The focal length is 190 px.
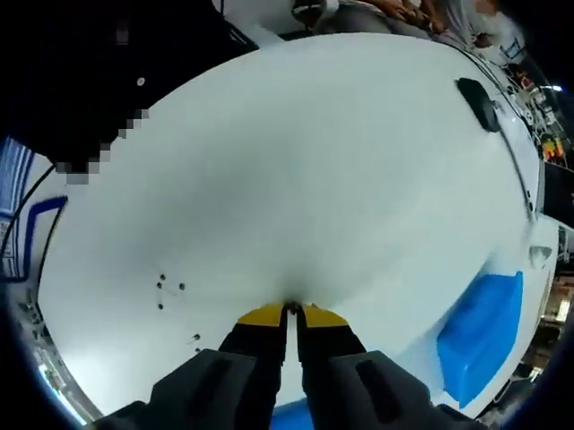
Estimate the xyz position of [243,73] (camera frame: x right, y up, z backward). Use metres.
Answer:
(-0.046, 0.137, -0.141)

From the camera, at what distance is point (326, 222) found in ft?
0.42

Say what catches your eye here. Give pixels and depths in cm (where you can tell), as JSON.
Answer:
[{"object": "white table", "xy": [297, 162], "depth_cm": 13.1}, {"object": "mouse", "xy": [478, 101]}]

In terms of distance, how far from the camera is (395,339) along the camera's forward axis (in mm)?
117

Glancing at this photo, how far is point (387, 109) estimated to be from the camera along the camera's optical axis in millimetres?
137

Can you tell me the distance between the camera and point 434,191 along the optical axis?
0.13 m

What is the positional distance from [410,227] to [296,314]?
0.353ft

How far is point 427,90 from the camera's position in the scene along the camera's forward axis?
143 mm

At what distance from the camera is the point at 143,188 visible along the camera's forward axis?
0.13 metres

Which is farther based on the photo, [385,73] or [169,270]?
[385,73]

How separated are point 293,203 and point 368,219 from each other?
54mm

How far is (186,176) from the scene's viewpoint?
0.13 meters

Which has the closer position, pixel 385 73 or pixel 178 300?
pixel 178 300

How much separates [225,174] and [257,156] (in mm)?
27

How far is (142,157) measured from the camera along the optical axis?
0.433ft

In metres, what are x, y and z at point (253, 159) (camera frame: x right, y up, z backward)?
(-0.027, 0.041, -0.131)

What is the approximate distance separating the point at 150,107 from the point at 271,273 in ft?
0.69
